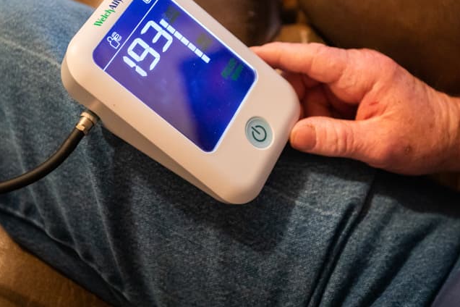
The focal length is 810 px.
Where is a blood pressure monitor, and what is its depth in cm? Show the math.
Location: (181, 87)
Edge pixels: (94, 14), (272, 166)
Apparent span = sqrt((272 - 94)^2 + (166 - 14)^2) = 234 px
True span: about 14.0 cm
Depth = focal length * true span / apparent span = 810 * 14.0 / 234 = 48.5 cm
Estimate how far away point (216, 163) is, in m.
0.482
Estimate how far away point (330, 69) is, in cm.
52.5
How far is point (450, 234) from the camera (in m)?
0.527
